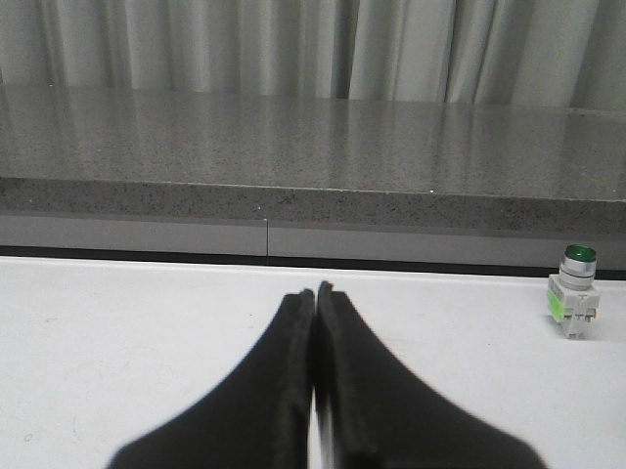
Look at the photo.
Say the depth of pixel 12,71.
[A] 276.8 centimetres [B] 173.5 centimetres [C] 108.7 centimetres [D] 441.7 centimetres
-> C
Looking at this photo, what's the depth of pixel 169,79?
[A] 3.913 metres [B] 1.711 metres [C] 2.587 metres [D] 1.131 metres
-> D
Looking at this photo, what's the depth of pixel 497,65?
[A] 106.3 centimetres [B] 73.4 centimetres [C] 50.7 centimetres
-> A
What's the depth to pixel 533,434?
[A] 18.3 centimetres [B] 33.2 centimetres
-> B
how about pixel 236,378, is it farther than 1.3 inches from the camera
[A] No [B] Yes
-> B
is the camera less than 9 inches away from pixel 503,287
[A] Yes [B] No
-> B
